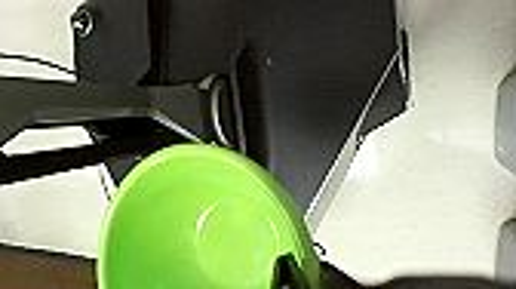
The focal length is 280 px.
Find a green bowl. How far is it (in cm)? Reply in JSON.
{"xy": [207, 222], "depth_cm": 18.1}
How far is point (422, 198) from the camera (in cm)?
64.1
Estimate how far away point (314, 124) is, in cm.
39.6
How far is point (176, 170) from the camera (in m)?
0.160
